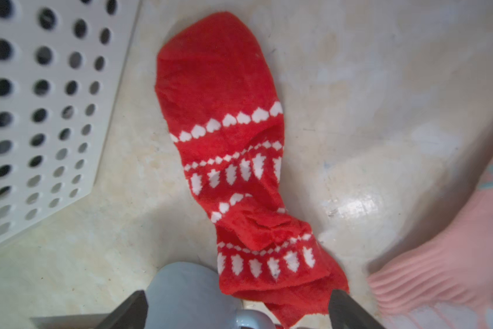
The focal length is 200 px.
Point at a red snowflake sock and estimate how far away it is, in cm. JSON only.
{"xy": [215, 85], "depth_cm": 12.3}
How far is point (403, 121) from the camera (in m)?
0.113
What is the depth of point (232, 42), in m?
0.115
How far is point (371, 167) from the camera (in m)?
0.126
